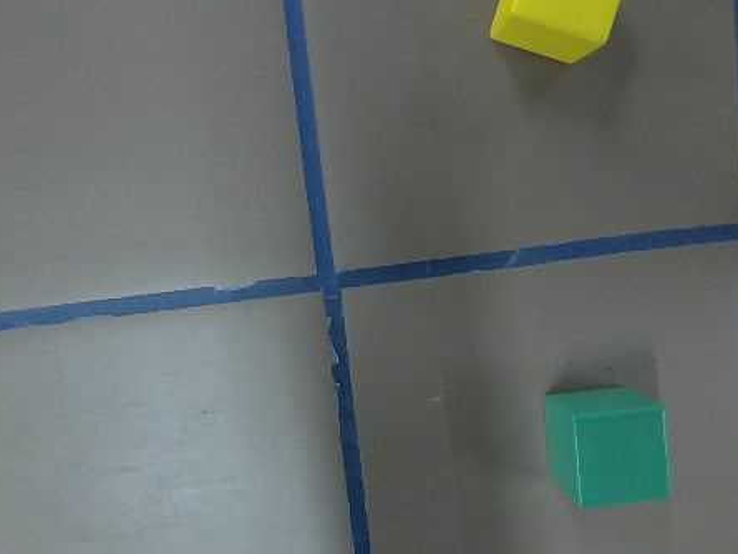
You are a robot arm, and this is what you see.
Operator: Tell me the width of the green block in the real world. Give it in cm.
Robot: 6.4 cm
